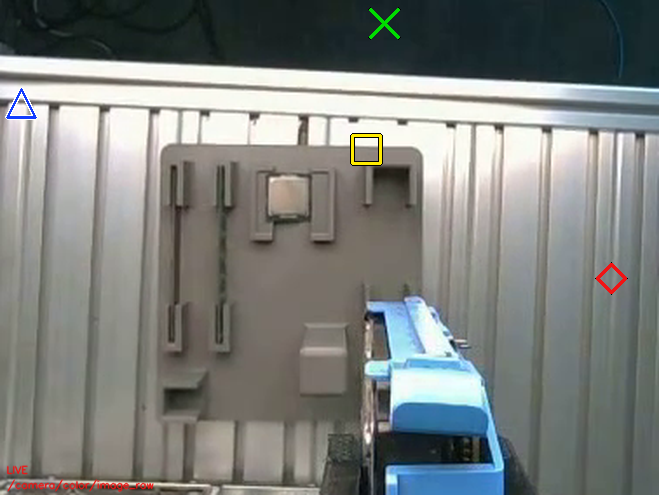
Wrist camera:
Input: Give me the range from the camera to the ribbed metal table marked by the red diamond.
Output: 55.5 centimeters
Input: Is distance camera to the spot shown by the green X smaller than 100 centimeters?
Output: No
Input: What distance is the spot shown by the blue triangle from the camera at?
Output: 56.1 centimeters
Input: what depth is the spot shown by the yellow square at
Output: 55.0 centimeters
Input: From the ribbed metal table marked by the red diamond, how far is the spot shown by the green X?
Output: 95.3 centimeters
